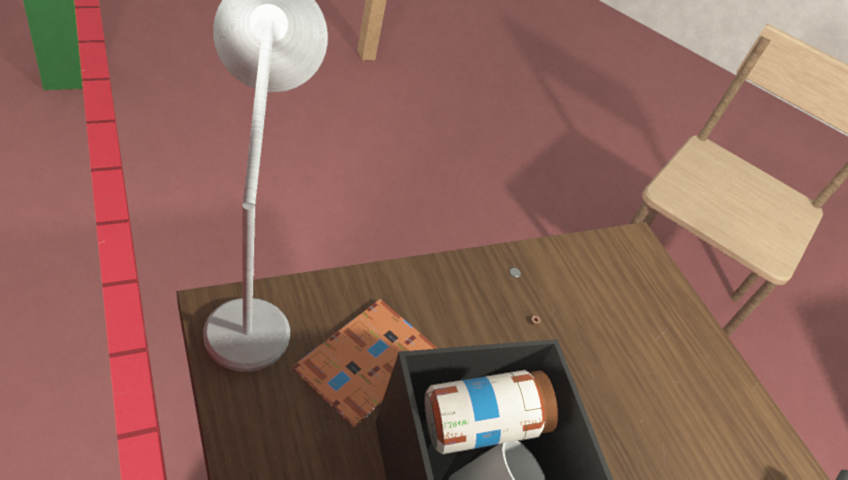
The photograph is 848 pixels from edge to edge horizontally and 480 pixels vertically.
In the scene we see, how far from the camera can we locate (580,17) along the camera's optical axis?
352.3cm

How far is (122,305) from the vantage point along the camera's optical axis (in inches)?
17.10

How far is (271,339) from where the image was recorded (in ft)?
3.116

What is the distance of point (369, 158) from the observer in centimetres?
249.8

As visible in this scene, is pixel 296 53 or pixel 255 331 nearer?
pixel 296 53

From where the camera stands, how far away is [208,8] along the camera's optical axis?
290.5 cm

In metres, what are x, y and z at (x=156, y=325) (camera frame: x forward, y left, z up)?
(1.881, 0.714, -0.228)

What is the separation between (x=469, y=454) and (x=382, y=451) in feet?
0.379

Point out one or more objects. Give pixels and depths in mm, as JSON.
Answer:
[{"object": "jar", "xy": [490, 410], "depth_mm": 746}]

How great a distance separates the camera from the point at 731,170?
6.910ft

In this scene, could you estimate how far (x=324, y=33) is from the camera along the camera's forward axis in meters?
0.853

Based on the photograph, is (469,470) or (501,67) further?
(501,67)

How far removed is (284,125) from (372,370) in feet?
5.649

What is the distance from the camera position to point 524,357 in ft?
2.827

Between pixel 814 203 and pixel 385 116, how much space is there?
1473 millimetres

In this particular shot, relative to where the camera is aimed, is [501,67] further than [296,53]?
Yes

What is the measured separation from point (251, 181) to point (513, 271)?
0.563 m

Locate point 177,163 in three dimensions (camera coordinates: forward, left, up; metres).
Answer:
(2.289, 0.801, 0.249)
